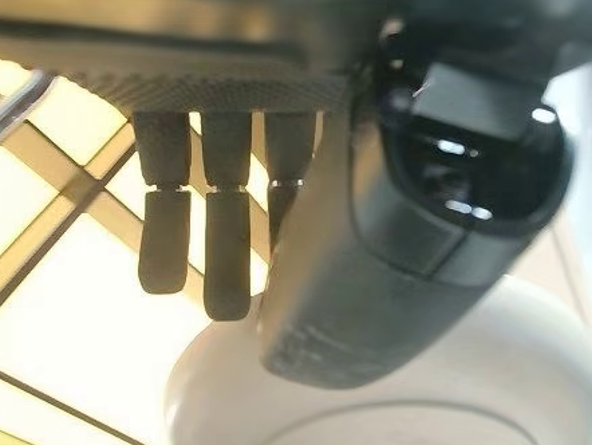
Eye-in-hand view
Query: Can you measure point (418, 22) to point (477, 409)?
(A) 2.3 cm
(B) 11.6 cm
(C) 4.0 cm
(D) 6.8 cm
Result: (B)
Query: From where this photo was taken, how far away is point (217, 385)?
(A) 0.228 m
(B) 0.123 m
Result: (B)
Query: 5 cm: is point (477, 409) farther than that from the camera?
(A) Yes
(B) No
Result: (A)
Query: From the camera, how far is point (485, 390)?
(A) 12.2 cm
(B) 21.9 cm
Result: (A)
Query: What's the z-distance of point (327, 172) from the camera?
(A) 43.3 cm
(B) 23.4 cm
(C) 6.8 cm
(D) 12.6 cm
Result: (C)
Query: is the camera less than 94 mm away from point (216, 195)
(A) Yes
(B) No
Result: (B)
